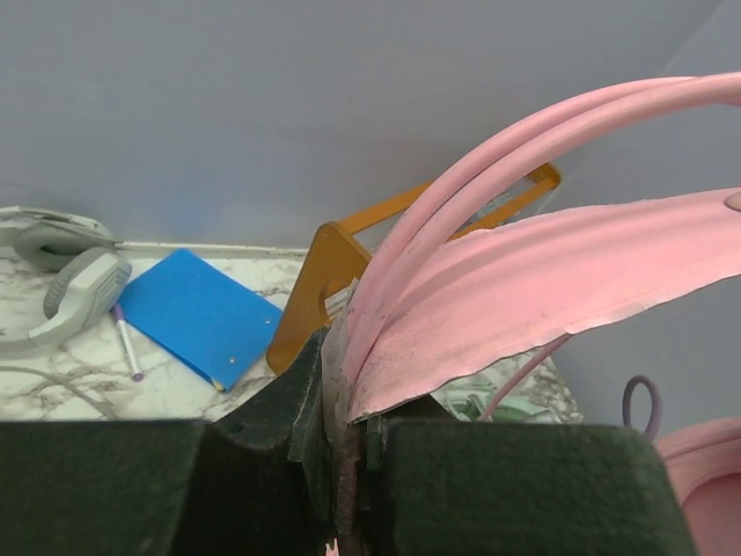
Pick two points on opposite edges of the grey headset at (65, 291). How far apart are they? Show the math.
Physical span: about 16.8 cm
Opposite edges: (65, 213), (65, 339)
Span in pixels = 339 - 213 = 126 px
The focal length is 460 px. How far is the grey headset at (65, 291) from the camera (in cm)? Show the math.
Distance from the camera = focal length * physical span / span in pixels = 460 * 16.8 / 126 = 61.3 cm
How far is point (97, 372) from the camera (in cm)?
59.2
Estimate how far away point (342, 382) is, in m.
0.099
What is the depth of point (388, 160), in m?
0.741
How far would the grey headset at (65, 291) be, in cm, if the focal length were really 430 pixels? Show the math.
Distance from the camera = focal length * physical span / span in pixels = 430 * 16.8 / 126 = 57.3 cm
